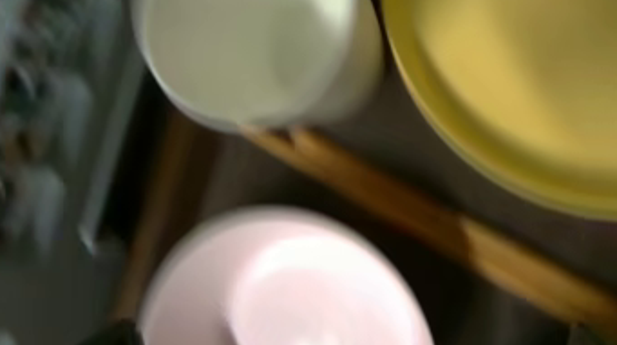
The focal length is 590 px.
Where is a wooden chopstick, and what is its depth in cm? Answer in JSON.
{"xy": [572, 298], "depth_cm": 23.1}
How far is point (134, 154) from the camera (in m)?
0.285
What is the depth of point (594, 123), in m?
0.233
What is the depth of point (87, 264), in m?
0.269
